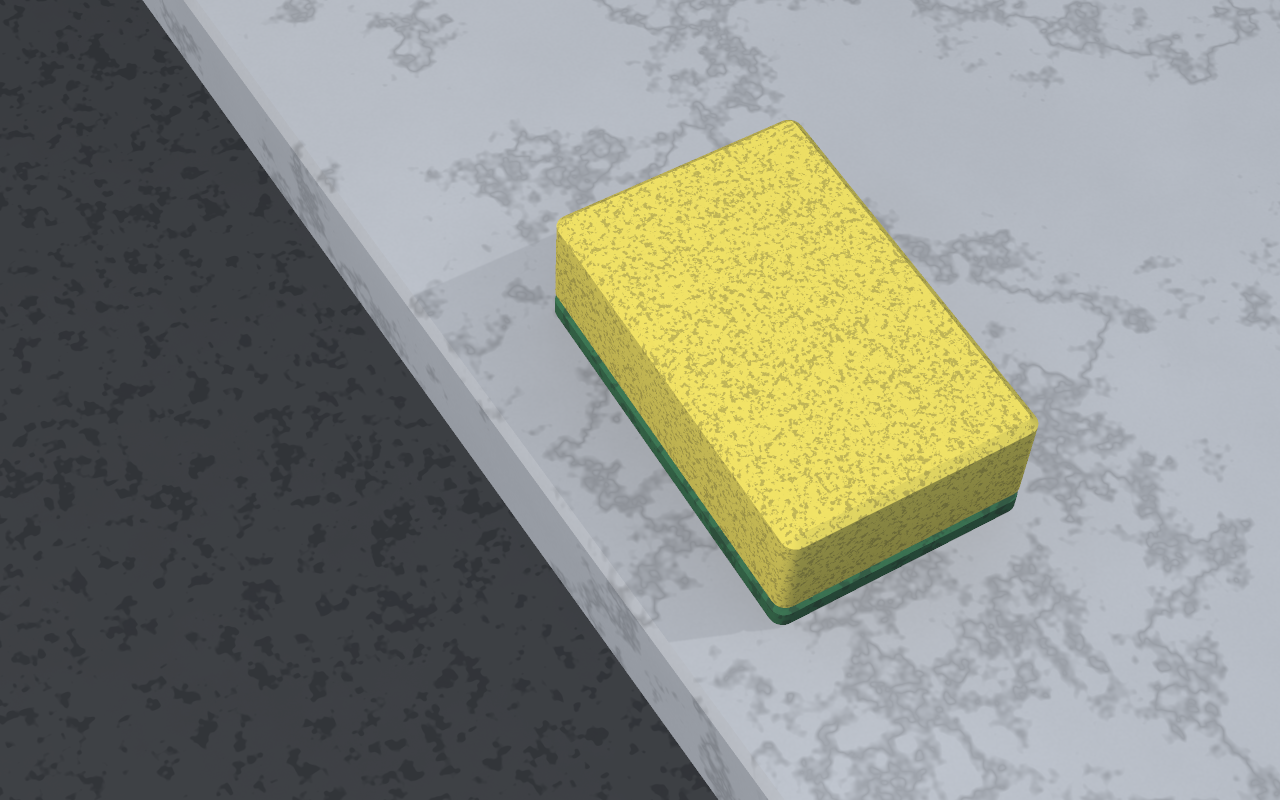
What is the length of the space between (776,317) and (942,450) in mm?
45

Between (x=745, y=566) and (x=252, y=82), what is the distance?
17.5 cm

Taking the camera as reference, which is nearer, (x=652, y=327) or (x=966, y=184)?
(x=652, y=327)

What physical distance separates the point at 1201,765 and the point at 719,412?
4.68 inches

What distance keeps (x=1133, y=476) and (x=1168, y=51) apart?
125 mm

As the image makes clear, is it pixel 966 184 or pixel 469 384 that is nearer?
pixel 469 384

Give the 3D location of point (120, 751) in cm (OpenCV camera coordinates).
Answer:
(-28.2, 19.1, 138.3)

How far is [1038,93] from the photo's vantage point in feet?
1.99

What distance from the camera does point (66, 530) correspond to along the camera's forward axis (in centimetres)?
146.0

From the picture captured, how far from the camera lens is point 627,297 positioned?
1.724 feet

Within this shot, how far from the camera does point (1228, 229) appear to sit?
584 millimetres

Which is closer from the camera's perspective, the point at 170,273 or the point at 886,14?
the point at 886,14

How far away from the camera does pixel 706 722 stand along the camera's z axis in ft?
1.68

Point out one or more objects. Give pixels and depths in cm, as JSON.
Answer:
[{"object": "sponge", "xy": [790, 368], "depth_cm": 51.7}]

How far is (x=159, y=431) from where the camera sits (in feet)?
4.92

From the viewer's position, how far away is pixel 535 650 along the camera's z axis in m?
1.43

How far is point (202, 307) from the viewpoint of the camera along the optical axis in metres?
1.55

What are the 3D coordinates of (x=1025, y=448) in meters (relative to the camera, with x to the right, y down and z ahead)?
(0.078, 0.010, 0.517)
